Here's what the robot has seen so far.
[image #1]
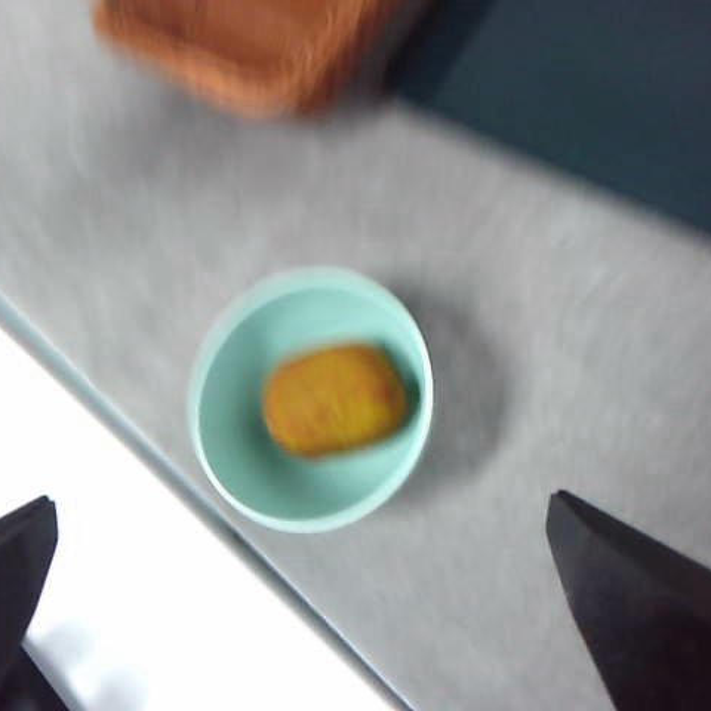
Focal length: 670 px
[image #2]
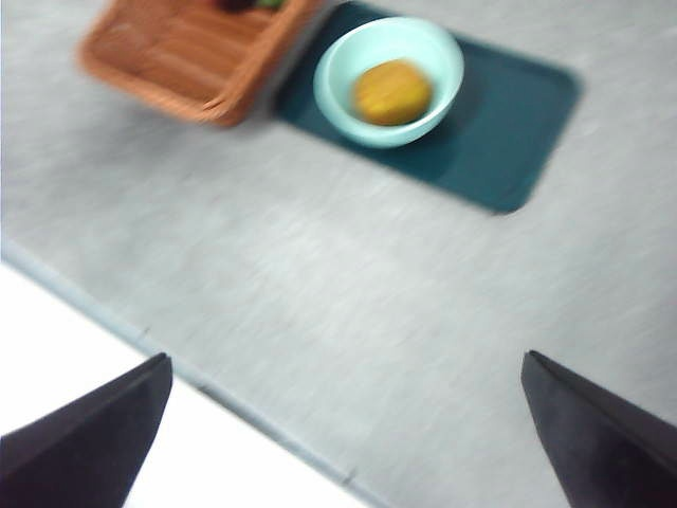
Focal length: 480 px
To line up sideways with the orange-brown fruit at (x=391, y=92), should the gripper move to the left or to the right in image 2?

right

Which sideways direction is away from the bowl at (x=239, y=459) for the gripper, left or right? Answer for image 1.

right

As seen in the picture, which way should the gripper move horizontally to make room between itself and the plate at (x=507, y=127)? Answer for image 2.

left

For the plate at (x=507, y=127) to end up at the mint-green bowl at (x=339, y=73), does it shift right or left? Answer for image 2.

left

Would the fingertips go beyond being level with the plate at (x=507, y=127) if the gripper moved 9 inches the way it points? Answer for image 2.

No.

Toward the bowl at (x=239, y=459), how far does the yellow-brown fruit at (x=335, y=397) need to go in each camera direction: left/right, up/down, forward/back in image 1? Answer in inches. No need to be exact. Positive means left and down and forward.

[2, 1, 1]

